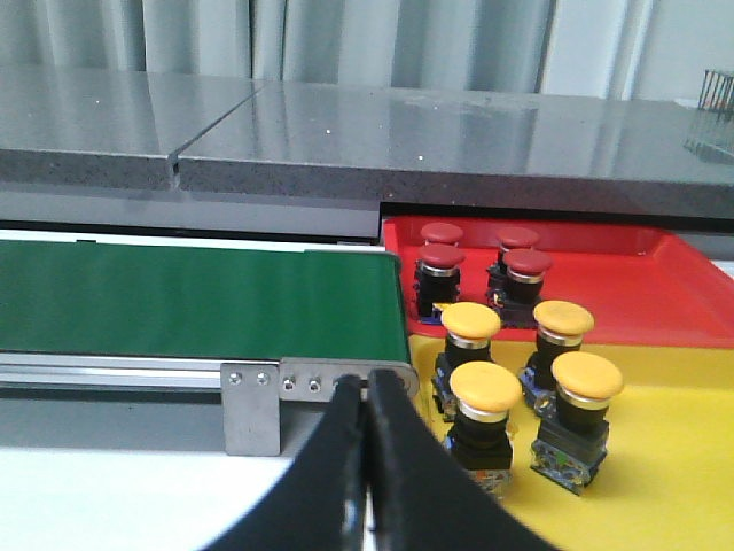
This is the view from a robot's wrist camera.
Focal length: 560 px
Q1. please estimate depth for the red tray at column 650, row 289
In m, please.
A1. The red tray at column 650, row 289 sits about 0.57 m away.

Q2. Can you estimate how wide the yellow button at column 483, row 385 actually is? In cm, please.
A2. That'd be about 4 cm.

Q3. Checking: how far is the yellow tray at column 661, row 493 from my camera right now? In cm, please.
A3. Depth: 34 cm.

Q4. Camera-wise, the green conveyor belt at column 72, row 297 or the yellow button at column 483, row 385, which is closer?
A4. The yellow button is nearer.

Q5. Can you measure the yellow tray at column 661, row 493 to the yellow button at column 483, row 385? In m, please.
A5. About 0.14 m, straight-line.

